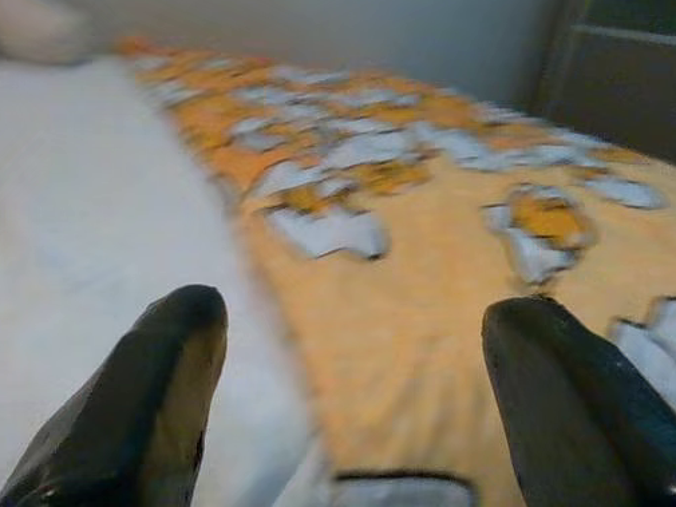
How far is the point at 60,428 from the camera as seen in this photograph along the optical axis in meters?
0.062

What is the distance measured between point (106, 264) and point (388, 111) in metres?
0.700

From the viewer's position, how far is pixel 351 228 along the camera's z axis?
1.767 feet

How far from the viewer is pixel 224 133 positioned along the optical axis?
84.0 cm

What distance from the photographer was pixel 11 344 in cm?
37.6

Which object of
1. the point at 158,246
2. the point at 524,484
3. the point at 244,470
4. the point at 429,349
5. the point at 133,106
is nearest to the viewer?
the point at 524,484

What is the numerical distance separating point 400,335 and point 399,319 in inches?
0.71

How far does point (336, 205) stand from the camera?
59.4 centimetres

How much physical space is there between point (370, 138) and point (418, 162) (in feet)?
0.388

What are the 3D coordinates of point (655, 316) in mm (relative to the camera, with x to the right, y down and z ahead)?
(299, 60, 519)

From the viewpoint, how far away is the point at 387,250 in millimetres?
506

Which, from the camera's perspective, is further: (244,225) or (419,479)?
(244,225)

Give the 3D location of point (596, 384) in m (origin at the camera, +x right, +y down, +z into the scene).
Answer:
(0.034, 0.017, 0.071)

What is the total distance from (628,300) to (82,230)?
0.539 m

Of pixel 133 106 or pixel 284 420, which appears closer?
pixel 284 420

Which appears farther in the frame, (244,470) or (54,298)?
(54,298)

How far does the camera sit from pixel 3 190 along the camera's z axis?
2.026 ft

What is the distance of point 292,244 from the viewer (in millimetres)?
504

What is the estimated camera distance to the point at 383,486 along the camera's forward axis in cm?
35.8

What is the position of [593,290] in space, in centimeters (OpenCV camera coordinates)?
(22.8, 3.4, 49.0)

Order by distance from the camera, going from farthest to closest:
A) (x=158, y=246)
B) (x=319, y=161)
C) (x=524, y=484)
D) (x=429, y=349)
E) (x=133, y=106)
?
1. (x=133, y=106)
2. (x=319, y=161)
3. (x=158, y=246)
4. (x=429, y=349)
5. (x=524, y=484)

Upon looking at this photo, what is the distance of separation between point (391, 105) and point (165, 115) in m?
0.448

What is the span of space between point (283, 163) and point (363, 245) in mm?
255
